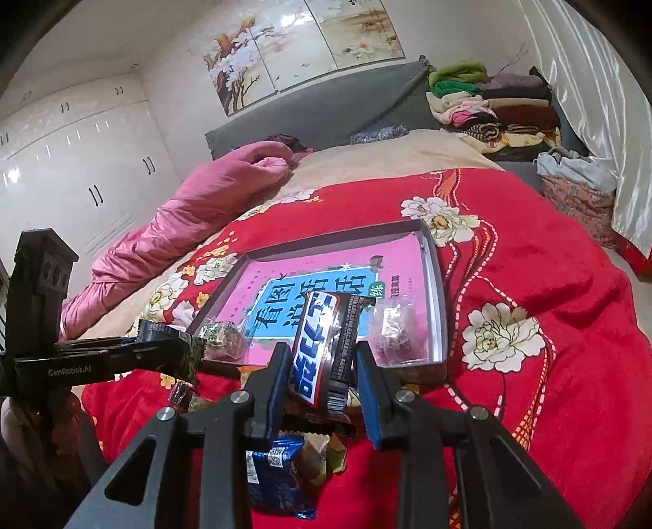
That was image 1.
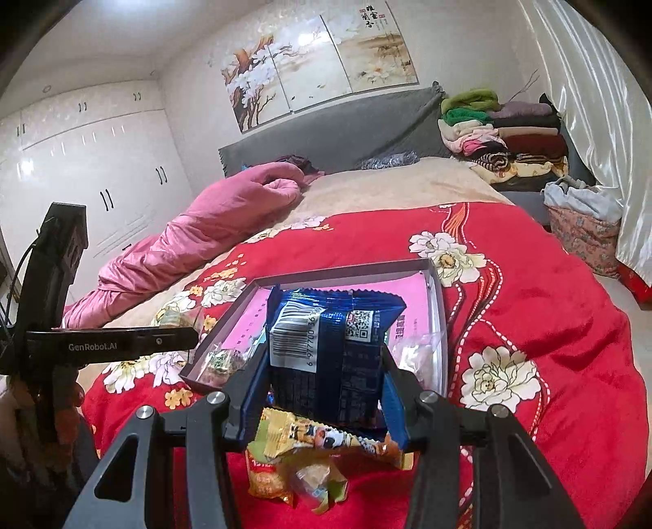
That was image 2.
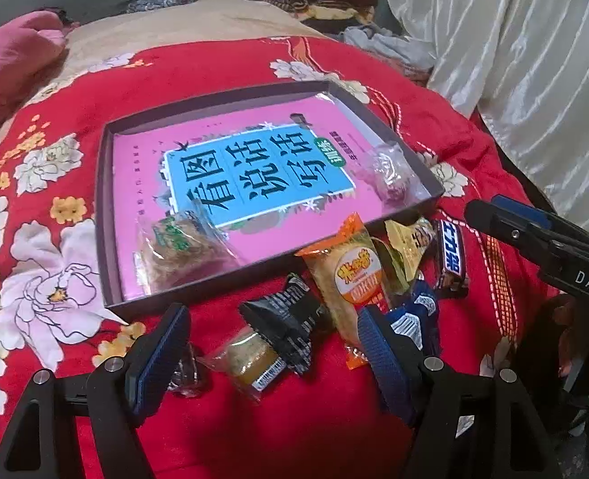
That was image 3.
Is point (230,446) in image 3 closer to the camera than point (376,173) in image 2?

yep

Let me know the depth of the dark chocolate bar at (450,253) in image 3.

21.7 cm

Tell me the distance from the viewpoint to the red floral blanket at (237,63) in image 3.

42.2 cm

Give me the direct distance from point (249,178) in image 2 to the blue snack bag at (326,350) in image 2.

119.8 cm

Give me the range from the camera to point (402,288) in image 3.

16.4 cm

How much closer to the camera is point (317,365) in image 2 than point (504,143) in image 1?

91.1 cm

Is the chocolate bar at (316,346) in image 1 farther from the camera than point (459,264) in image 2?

nope

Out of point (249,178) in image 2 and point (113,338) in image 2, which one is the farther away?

point (249,178) in image 2

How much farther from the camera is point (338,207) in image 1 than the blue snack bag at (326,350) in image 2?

43.8 cm

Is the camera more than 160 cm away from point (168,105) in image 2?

yep

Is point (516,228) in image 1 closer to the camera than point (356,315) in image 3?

nope

